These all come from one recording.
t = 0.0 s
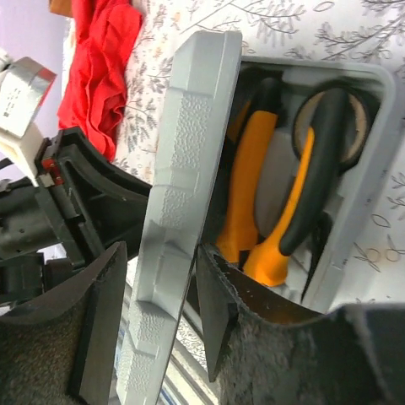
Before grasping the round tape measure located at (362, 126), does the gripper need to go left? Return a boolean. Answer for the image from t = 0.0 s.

False

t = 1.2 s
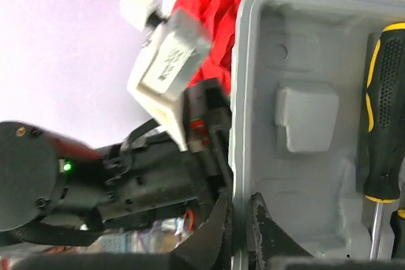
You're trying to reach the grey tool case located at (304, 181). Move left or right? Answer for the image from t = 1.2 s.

Right.

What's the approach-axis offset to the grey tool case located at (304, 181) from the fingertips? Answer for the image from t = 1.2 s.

Around 0.012 metres.

